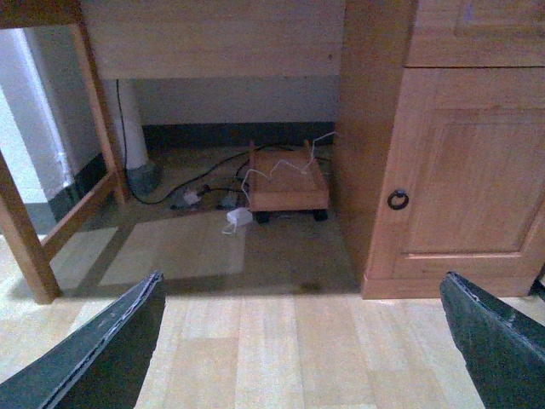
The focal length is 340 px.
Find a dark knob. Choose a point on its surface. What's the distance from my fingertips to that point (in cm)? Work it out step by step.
Where the fingertips would meet: at (299, 284), depth ≈ 10.0 cm
Dark knob: at (398, 193), depth ≈ 69.0 cm
Ahead = object depth - fingertip depth = 69.0 - 10.0 = 59.0 cm
Right of the fingertips ≈ 24.7 cm
Down from the fingertips ≈ -5.3 cm
Straight-line distance = √(ahead² + right² + down²) = √(59.0² + 24.7² + (-5.3)²) = 64.2 cm
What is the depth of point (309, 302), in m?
0.836
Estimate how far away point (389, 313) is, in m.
0.800
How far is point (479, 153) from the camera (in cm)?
64.5
